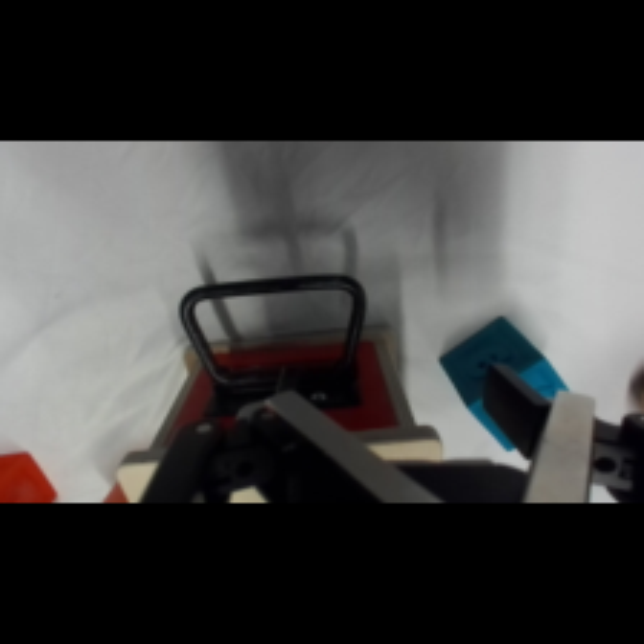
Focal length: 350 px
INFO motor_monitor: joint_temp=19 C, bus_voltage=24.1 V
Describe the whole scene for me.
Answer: A gripper reaches in over a pale cloth, where a red and cream box-like object with a black handle sits near the middle. A blue block lies to the right, and part of an orange-red object shows at the left edge. Soft shadows fall across the cloth behind them.
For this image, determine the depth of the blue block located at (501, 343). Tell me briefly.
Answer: Depth: 23.5 cm.
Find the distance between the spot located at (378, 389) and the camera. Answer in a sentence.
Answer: It's 19.6 cm away.
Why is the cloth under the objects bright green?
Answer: It isn't green; the cloth is white or pale grey.
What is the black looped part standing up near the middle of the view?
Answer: It looks like a black handle fixed to a red panel.
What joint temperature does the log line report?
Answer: 19 C
